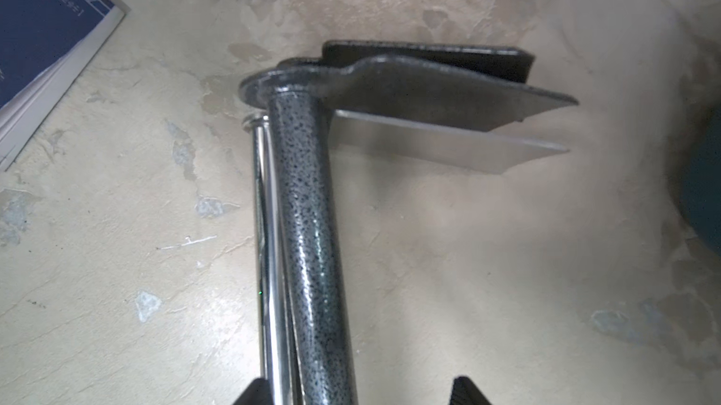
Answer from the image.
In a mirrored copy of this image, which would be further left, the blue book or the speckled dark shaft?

the speckled dark shaft

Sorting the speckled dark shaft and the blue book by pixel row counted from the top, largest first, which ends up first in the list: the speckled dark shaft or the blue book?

the speckled dark shaft

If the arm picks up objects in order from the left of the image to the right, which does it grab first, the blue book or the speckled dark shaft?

the blue book

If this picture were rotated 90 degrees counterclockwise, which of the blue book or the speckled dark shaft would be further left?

the blue book

